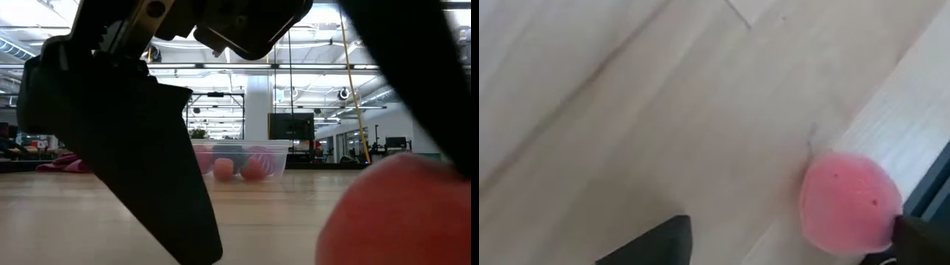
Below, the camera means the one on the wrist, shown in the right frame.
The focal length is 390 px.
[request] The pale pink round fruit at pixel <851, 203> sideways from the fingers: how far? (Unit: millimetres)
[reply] 15 millimeters to the right
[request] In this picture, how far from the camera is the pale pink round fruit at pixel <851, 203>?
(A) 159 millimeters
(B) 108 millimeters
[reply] B
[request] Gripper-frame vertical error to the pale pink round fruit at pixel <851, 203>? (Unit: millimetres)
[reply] 9 millimeters up
